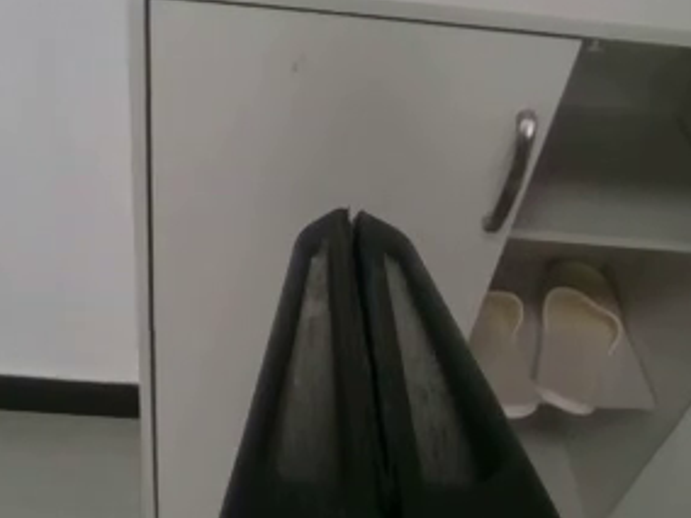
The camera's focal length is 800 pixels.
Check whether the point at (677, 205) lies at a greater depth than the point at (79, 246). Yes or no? No.
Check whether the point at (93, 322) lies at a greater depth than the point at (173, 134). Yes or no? Yes.
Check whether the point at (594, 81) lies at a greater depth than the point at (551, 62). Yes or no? Yes.
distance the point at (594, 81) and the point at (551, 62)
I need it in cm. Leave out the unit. 37.4
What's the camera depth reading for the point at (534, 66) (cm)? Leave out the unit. 47.5
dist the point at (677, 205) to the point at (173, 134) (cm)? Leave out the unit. 47.0
